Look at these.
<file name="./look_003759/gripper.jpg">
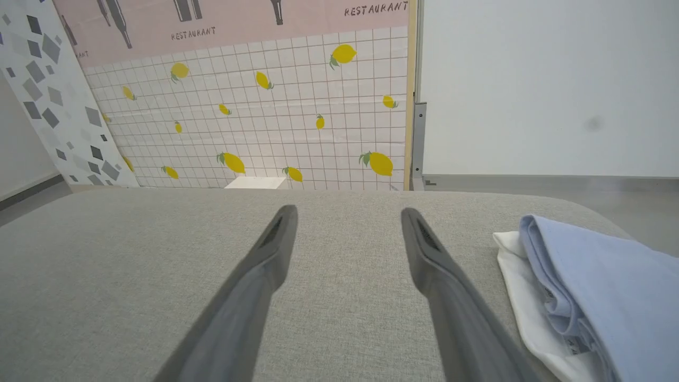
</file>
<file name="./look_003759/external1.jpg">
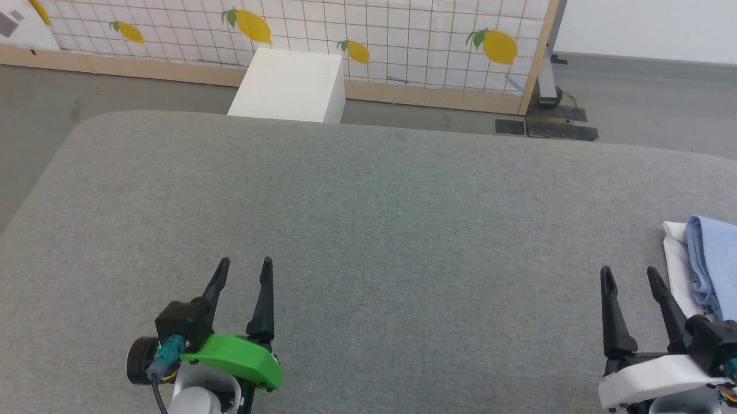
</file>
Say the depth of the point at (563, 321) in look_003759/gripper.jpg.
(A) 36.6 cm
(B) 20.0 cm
B
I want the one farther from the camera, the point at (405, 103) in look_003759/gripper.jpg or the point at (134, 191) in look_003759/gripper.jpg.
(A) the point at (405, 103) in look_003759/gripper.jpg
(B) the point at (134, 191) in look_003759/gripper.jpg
A
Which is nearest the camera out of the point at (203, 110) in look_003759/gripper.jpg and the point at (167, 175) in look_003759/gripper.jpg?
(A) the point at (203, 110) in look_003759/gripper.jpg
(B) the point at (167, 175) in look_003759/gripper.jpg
A
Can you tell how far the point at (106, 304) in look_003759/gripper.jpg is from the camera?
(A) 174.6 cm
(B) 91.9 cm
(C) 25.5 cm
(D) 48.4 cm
C
